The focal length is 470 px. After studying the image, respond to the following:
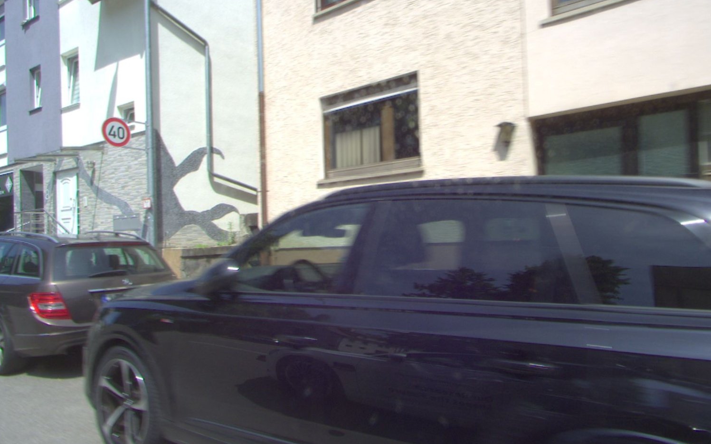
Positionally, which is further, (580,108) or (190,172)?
(190,172)

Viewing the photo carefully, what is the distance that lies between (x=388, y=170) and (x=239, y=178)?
662cm

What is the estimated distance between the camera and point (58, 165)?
43.8ft

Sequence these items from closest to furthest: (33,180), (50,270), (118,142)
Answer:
(50,270) → (118,142) → (33,180)

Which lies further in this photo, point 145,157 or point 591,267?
point 145,157

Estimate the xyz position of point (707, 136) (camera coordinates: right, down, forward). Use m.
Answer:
(3.61, -0.85, 4.62)

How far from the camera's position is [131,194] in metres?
11.3

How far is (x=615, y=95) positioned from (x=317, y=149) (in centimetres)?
456

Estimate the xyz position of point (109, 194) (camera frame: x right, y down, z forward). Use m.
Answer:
(-6.06, -0.66, 11.82)

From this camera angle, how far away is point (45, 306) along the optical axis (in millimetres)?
4744

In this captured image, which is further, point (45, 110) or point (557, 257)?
point (45, 110)

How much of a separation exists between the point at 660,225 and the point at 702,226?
131 mm

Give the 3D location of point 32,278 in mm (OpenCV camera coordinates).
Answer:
(-3271, 549, 4898)

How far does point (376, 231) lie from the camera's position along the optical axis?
2.24m

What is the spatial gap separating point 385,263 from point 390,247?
0.25 feet

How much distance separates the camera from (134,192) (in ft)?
36.8

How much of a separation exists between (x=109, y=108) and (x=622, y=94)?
11401 mm

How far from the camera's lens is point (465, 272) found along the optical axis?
3.37 metres

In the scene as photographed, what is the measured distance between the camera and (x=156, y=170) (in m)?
10.6

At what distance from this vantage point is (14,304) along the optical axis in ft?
15.9

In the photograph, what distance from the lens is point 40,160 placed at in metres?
13.0

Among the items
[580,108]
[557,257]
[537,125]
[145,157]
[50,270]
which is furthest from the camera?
[145,157]

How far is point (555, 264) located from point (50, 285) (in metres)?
4.94
